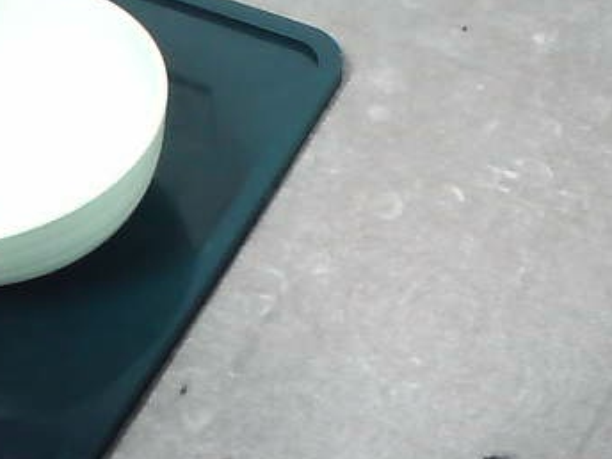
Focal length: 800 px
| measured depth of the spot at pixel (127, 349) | 30cm |
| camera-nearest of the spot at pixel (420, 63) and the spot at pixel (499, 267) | the spot at pixel (499, 267) |
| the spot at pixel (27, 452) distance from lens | 27cm |
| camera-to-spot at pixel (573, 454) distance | 28cm |
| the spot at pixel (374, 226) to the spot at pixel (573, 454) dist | 12cm |
